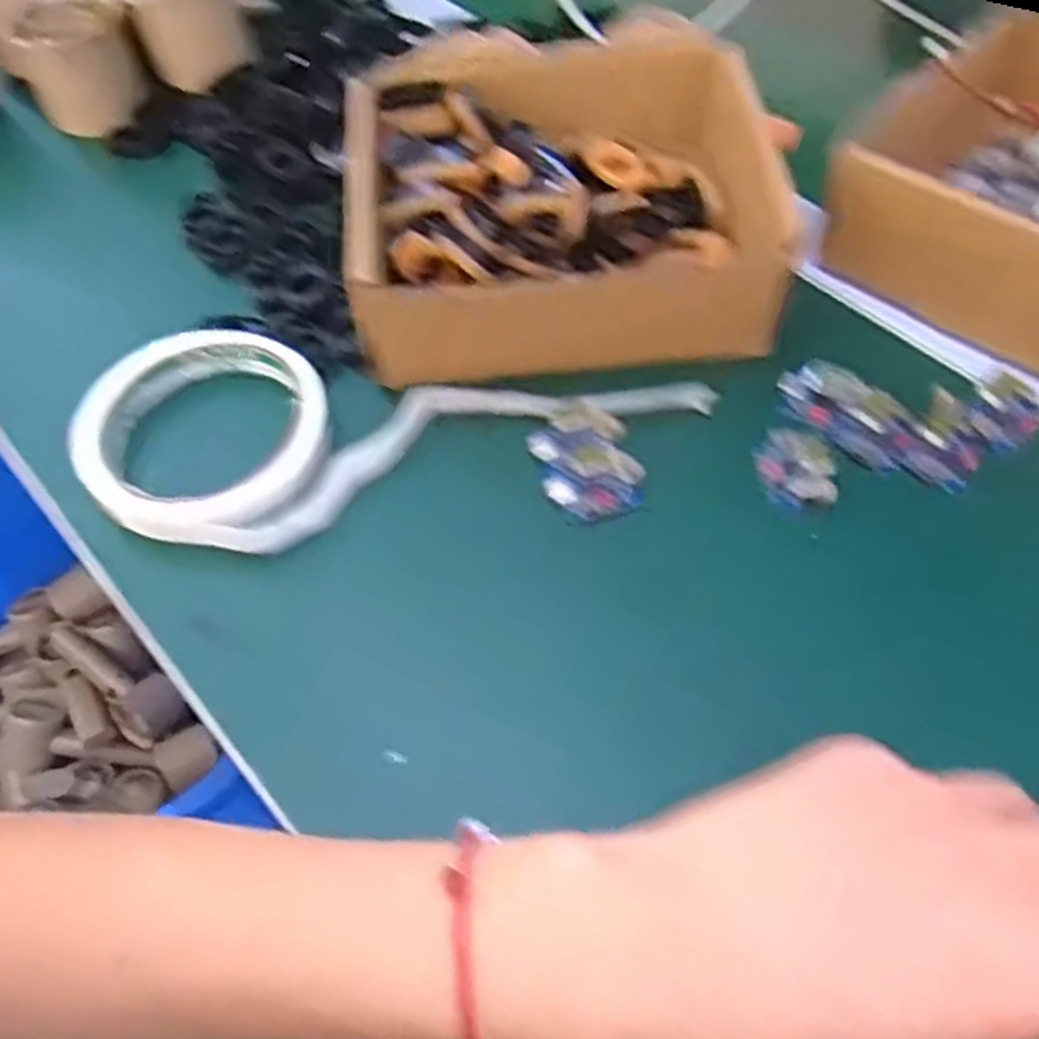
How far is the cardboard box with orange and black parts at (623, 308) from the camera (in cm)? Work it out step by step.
Edge pixels: (343, 207), (796, 207)
Real span ≈ 19.0 cm
Span in pixels = 796 - 343 = 453 px
Focal length ≈ 950 px
Depth = focal length · real span / span in pixels = 950 · 19.0 / 453 = 39.8 cm
